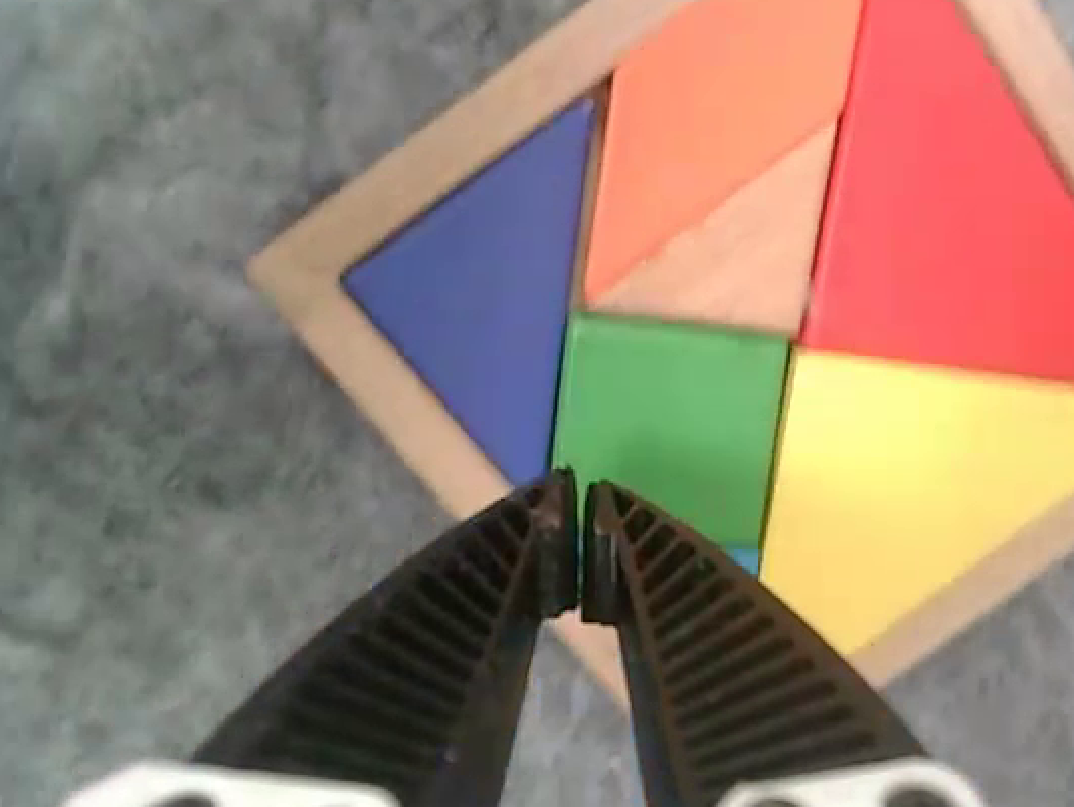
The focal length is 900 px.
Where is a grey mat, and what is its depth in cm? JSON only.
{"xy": [147, 73], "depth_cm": 13.6}
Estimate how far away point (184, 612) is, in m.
0.151
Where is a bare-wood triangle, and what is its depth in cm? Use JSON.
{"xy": [729, 268], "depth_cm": 14.3}
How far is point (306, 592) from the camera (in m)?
0.153
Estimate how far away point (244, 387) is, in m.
0.146
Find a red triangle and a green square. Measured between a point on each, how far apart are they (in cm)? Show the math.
Red triangle: pixel (970, 216), depth ≈ 14.4 cm
Green square: pixel (668, 419), depth ≈ 14.7 cm
Offset in the image plane ≈ 5.8 cm
Depth offset = 14.7 − 14.4 = 0.3 cm
Total distance = √(offset in the image plane² + depth offset²) = √(5.8² + 0.3²) = 5.8 cm
